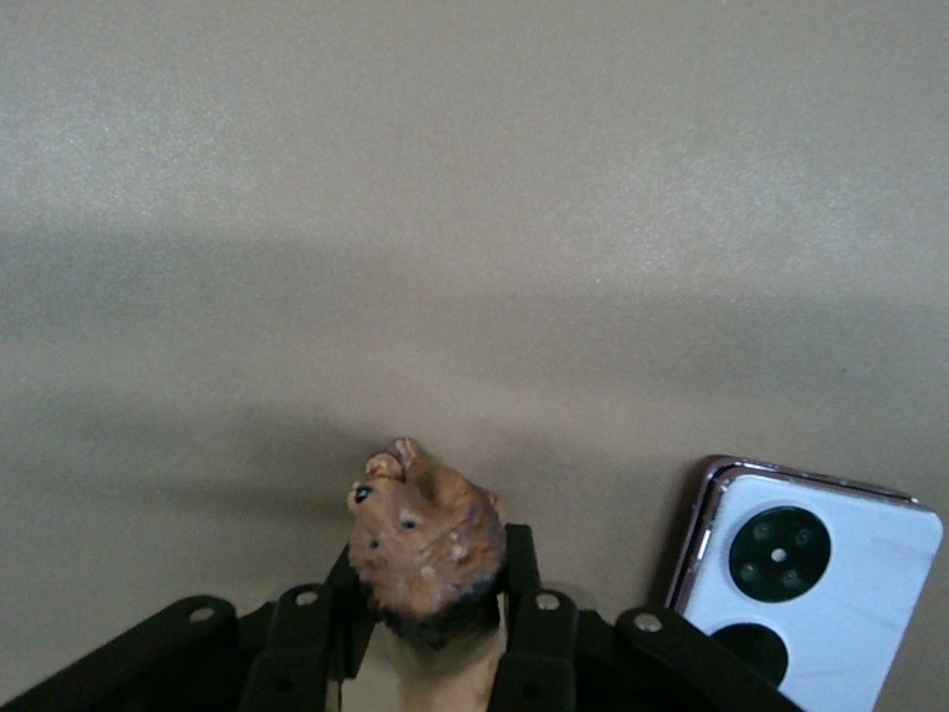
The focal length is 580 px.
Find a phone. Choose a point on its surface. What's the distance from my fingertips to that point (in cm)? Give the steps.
Where the fingertips would meet: pixel (443, 579), depth: about 16.4 cm
Phone: pixel (802, 570), depth: about 17.3 cm
Forward = object depth - fingertip depth = 17.3 - 16.4 = 0.9 cm
Right of the fingertips: about 10.9 cm
Down from the fingertips: about 0.1 cm
Total distance = sqrt(forward^2 + right^2 + down^2) = sqrt(0.9^2 + 10.9^2 + 0.1^2) = 10.9 cm
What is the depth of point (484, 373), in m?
0.17
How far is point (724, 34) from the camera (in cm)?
15.7
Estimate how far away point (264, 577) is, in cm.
18.0
